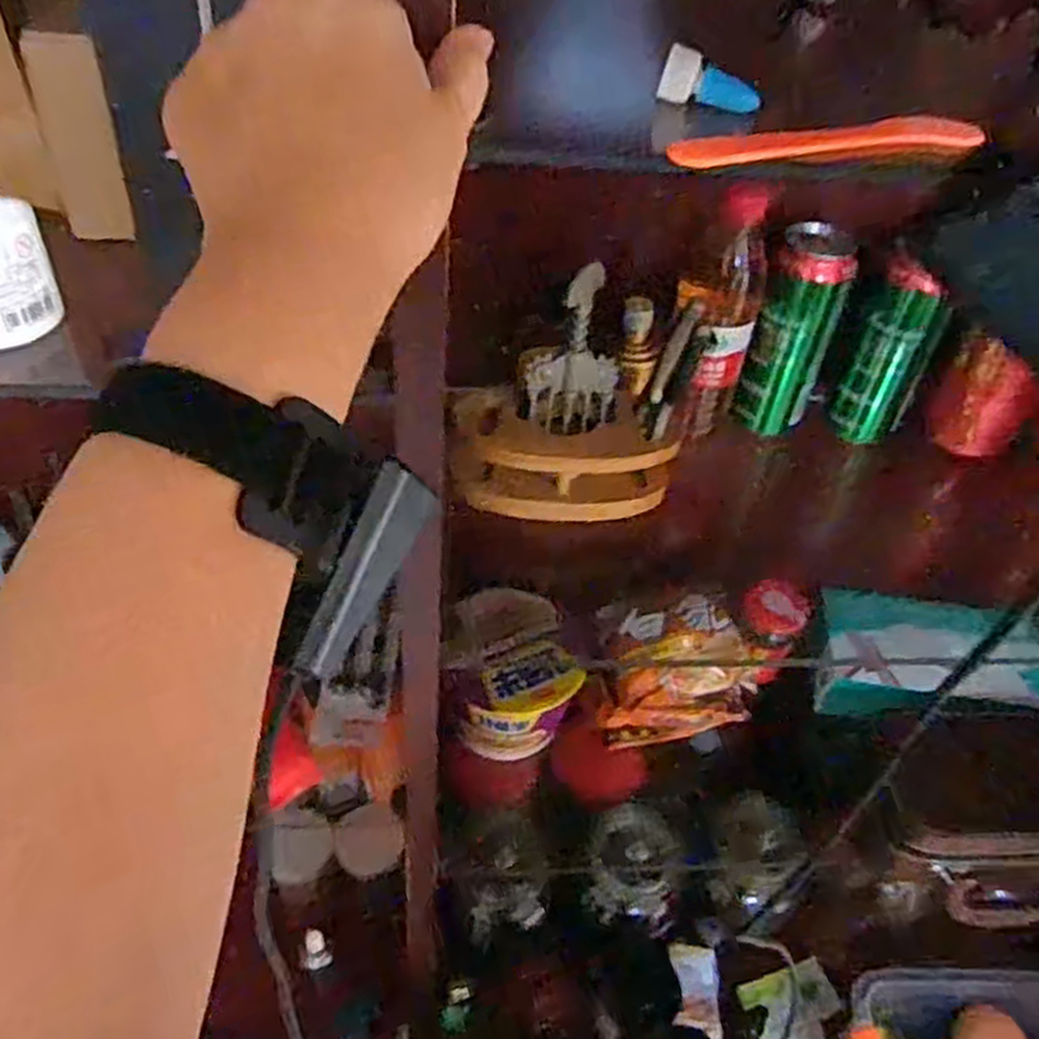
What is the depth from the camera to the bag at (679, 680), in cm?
84.0
